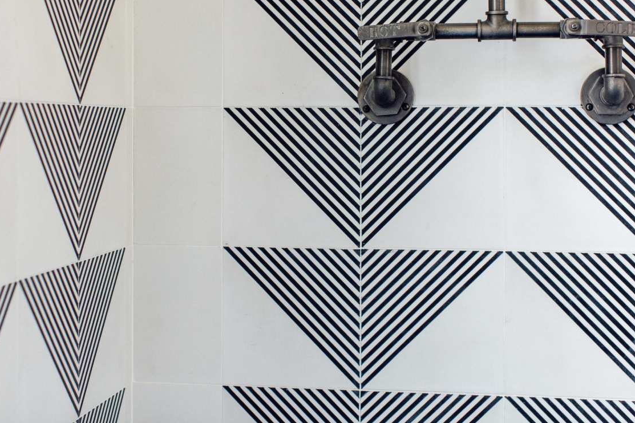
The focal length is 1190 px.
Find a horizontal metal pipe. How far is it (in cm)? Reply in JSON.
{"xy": [499, 31], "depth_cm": 164.8}
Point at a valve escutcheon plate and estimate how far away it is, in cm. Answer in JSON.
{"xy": [603, 108], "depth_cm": 168.8}
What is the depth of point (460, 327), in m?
1.74
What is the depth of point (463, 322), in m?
1.74
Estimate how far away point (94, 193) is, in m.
1.69
